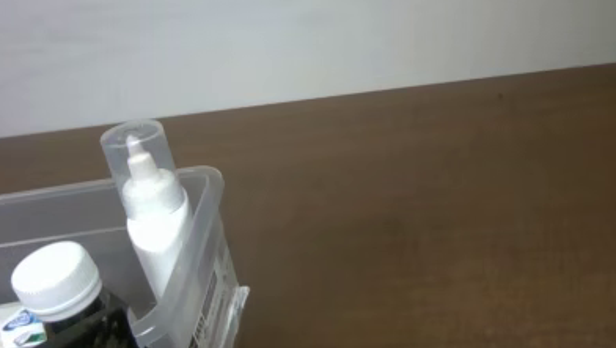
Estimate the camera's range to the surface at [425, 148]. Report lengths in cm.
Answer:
~48.1 cm
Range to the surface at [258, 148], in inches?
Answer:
~21.8 in
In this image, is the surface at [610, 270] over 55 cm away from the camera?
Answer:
no
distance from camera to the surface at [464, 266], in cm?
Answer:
~33.9 cm
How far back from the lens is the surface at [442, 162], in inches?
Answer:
~17.8 in
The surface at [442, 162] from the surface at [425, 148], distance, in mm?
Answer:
~33 mm
